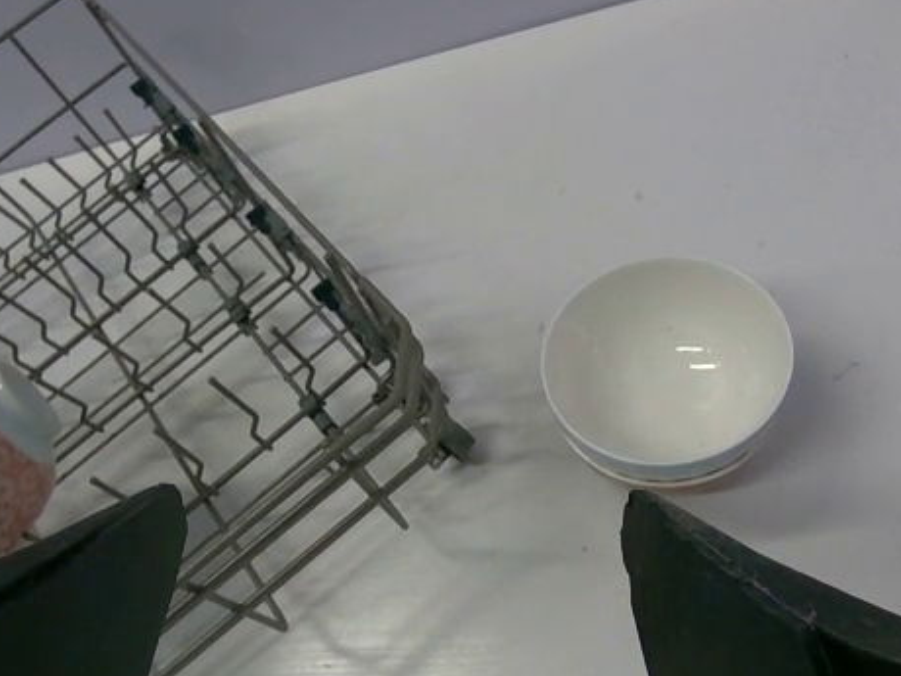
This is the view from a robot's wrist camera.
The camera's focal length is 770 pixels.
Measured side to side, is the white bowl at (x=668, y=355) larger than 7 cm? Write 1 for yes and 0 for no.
1
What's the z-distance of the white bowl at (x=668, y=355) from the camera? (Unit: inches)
Looks like 17.2 in.
